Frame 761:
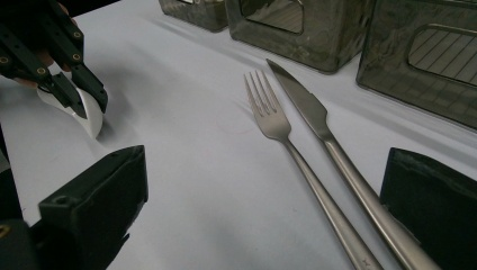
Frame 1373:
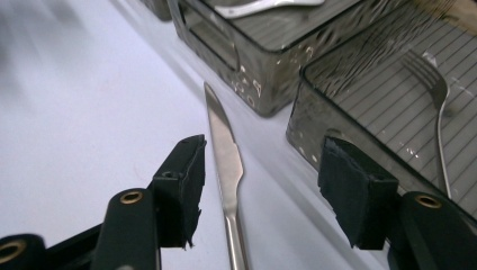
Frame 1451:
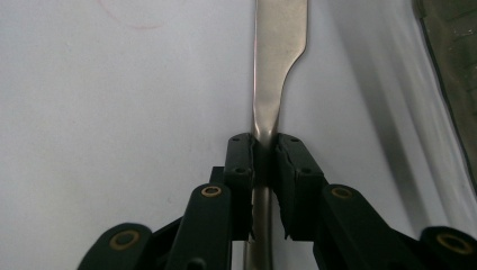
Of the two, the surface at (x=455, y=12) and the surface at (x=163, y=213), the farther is the surface at (x=163, y=213).
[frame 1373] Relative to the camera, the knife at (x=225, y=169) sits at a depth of 19 centimetres.
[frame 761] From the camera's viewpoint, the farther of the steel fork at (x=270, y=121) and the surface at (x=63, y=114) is the surface at (x=63, y=114).
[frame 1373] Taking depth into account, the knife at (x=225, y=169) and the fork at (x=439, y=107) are 19 centimetres apart.
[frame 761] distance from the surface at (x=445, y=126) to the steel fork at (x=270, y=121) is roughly 12 centimetres
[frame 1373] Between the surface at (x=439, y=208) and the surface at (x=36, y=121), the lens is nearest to the surface at (x=439, y=208).
